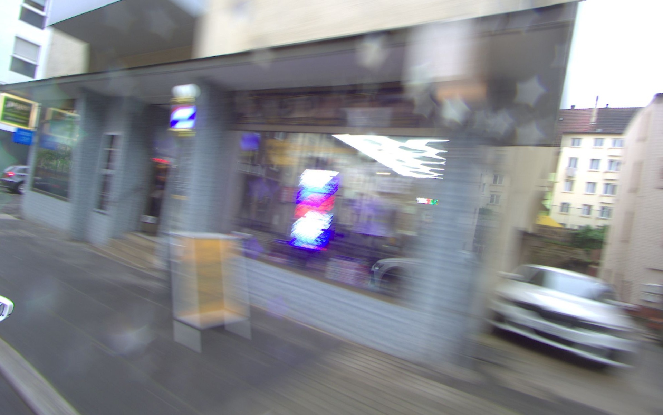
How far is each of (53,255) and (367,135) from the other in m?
6.12

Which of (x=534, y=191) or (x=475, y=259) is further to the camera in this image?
(x=534, y=191)

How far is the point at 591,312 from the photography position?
5423 millimetres

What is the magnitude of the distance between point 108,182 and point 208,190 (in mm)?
3603

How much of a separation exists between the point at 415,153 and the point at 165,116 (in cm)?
579

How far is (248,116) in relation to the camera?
18.0 feet

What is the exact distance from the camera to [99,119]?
780cm

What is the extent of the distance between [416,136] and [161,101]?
19.2 ft

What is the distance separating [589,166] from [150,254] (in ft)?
187

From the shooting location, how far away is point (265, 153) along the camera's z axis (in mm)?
7317

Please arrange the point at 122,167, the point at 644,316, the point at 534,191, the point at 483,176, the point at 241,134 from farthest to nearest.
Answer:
the point at 644,316, the point at 534,191, the point at 122,167, the point at 241,134, the point at 483,176

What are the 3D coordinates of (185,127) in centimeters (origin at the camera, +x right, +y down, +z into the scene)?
(-223, -131, 517)

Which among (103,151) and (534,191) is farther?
(534,191)

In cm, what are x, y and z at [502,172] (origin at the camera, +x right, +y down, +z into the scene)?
(274, -69, 549)

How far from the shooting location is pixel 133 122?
7.42 meters

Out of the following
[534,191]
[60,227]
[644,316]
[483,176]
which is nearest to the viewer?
[483,176]

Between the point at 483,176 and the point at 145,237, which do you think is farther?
the point at 145,237

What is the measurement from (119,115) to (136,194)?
171 centimetres

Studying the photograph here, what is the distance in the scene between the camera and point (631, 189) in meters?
20.6

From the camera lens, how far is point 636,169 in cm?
1990

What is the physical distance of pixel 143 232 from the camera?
784 cm

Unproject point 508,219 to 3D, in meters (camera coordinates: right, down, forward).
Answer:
(3.68, 0.04, 7.17)

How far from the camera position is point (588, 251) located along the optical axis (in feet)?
110
